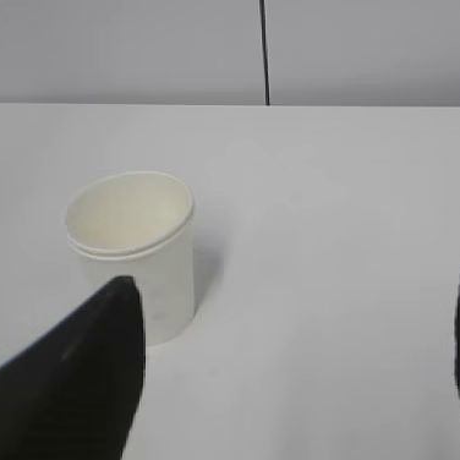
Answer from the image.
Test item: indicate whether the paper cup is located left or right of the gripper. left
What is the depth gap between the gripper fingertips and the paper cup, along the approach direction only? (Unit: m) Just the number. 0.250
